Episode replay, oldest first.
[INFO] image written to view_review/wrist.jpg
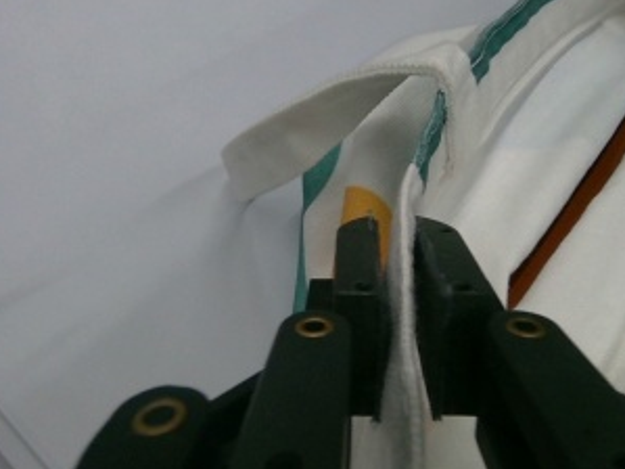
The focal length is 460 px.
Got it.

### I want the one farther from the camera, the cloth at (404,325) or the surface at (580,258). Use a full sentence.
Between the cloth at (404,325) and the surface at (580,258), the greater distance from the camera belongs to the surface at (580,258).

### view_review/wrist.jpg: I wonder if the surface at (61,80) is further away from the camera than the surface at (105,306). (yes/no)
yes

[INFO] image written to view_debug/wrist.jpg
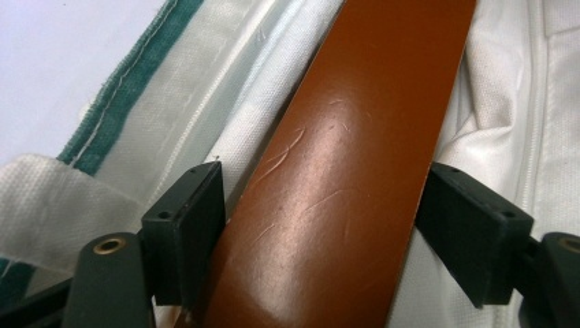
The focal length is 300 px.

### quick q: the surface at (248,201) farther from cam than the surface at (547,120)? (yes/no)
no

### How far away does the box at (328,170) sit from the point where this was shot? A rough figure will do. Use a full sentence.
In this image, the depth of the box at (328,170) is roughly 92mm.

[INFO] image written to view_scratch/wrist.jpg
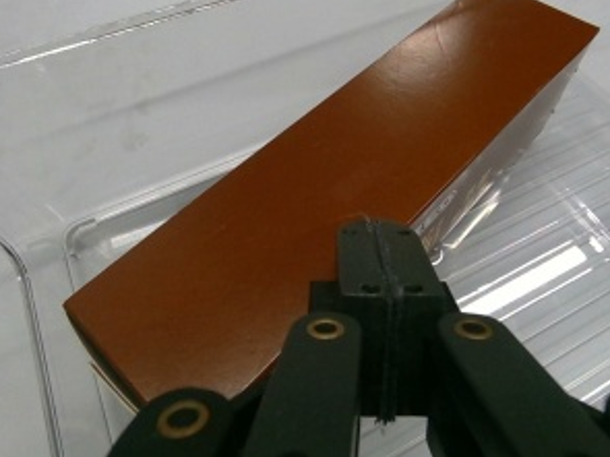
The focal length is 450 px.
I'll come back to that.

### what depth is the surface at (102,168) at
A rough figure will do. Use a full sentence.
From where the picture was taken, the surface at (102,168) is about 208mm away.

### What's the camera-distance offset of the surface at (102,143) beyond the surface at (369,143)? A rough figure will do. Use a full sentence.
Measured from the camera, the surface at (102,143) sits behind the surface at (369,143) by 82mm.

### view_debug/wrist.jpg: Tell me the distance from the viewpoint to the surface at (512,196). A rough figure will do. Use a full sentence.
Seen from the camera, the surface at (512,196) lies at a depth of 107mm.

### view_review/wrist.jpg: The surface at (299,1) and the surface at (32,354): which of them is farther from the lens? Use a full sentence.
Out of the surface at (299,1) and the surface at (32,354), the one further from the camera is the surface at (299,1).

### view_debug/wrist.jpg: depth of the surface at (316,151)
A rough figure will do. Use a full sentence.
Seen from the camera, the surface at (316,151) lies at a depth of 95mm.

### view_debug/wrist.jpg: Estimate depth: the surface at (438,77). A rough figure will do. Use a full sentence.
The camera depth at the surface at (438,77) is 95mm.

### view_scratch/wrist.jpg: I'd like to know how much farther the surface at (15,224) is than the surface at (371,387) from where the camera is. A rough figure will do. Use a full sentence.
The surface at (15,224) sits deeper in the scene than the surface at (371,387), by 115mm.

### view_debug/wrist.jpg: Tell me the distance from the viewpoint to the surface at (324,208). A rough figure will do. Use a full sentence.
The surface at (324,208) has a depth from the camera of 88mm.

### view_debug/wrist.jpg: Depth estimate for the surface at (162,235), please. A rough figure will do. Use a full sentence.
The estimated depth of the surface at (162,235) from the camera is 64mm.

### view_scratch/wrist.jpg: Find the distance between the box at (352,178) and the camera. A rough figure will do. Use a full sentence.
The camera depth at the box at (352,178) is 125mm.

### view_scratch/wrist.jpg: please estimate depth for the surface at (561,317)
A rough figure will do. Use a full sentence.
The range from the camera to the surface at (561,317) is 162mm.

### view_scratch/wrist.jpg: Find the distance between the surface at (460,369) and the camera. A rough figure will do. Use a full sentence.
As far as I can tell, the surface at (460,369) is 62mm from the camera.

